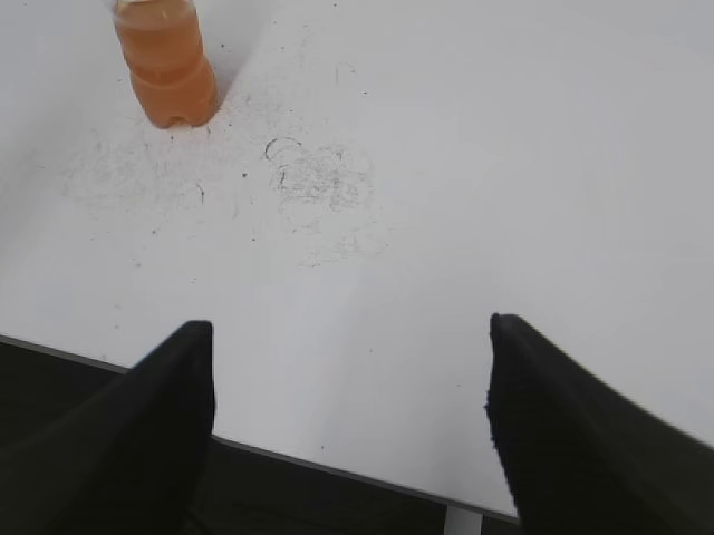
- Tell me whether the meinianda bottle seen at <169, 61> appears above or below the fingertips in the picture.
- Above.
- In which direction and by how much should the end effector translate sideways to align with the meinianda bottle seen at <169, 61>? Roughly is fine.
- Left 121 mm.
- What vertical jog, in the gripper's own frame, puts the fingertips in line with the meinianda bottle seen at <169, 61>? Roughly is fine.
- Up 33 mm.
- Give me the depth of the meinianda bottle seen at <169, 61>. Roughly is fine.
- 377 mm.
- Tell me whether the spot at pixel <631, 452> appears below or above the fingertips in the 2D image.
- Below.
